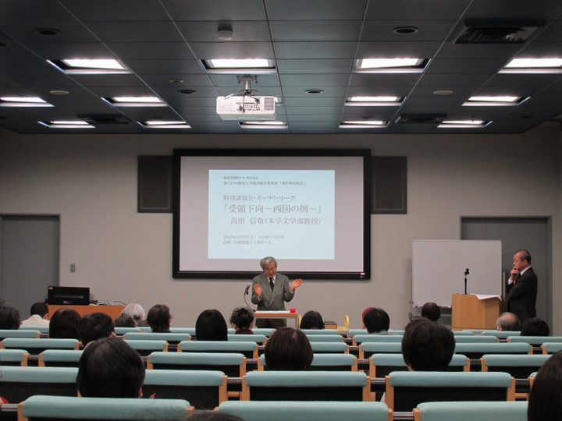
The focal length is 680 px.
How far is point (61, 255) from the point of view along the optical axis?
1158 centimetres

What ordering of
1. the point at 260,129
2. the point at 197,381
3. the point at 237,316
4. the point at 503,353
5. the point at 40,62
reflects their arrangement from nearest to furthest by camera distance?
1. the point at 197,381
2. the point at 503,353
3. the point at 237,316
4. the point at 40,62
5. the point at 260,129

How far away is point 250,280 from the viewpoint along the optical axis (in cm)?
1130

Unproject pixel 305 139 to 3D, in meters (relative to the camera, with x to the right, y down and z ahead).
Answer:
(0.42, -1.19, 11.48)

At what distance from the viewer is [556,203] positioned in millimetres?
11266

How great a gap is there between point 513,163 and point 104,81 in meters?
6.92

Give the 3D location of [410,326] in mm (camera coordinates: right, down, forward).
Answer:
(673, 604, 3537)

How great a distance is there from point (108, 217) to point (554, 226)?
751 cm

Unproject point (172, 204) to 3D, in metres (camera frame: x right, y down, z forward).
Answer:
(-1.82, -0.10, 11.40)

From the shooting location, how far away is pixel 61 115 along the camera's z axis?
995 cm

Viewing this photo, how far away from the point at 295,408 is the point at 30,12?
4622 millimetres

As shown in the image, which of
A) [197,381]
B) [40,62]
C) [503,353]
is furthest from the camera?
[40,62]

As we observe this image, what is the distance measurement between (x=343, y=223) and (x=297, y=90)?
11.5ft

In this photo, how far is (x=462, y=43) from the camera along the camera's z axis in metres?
6.20

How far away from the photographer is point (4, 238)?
1195 cm

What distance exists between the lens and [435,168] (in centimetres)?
1139

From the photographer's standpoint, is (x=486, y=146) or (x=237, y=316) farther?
(x=486, y=146)

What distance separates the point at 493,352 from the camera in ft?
14.7

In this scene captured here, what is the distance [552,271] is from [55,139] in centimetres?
867

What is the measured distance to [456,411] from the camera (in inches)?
77.9

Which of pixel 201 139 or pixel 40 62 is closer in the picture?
pixel 40 62

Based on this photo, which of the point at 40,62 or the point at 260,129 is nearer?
the point at 40,62

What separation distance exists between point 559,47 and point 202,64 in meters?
3.50
